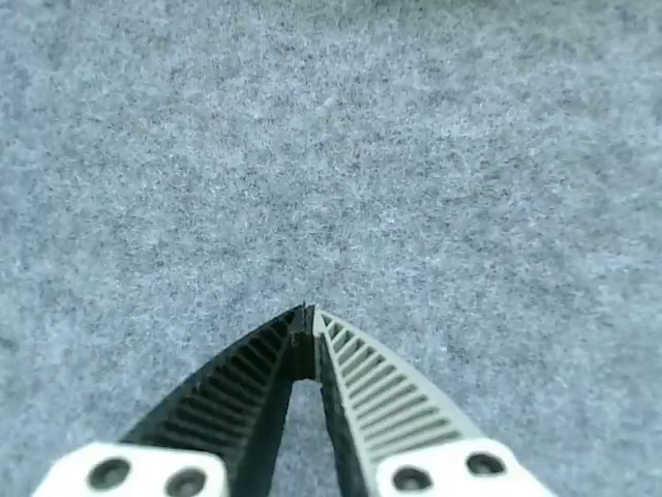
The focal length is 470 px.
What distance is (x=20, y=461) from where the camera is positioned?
0.423 feet

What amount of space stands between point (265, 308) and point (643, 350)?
0.329ft

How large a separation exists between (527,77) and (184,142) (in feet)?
0.322

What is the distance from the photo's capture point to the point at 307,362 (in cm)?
11.7

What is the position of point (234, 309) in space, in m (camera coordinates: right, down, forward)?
(-0.024, 0.018, 0.130)

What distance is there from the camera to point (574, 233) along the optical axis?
0.126 m

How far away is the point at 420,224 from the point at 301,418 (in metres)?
0.061

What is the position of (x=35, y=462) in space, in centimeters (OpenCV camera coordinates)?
(-7.9, 6.1, 12.9)

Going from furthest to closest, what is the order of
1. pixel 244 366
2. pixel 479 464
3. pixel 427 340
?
pixel 427 340 → pixel 244 366 → pixel 479 464

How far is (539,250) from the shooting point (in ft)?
0.415

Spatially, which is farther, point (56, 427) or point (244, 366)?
point (56, 427)

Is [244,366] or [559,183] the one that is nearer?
[244,366]

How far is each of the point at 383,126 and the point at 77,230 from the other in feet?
0.303

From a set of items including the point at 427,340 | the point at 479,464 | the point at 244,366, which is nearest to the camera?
the point at 479,464

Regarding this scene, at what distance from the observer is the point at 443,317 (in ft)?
0.415

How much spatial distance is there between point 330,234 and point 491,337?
0.168 ft

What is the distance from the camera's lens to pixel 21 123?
0.140 meters

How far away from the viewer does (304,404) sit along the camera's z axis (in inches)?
4.94

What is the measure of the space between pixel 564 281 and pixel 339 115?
0.076m

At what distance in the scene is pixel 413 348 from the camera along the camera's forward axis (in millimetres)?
126

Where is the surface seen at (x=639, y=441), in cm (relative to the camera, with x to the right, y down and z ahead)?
(8.2, 5.1, 12.0)

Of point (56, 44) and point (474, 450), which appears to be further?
point (56, 44)

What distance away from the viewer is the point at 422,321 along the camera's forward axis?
0.127 meters
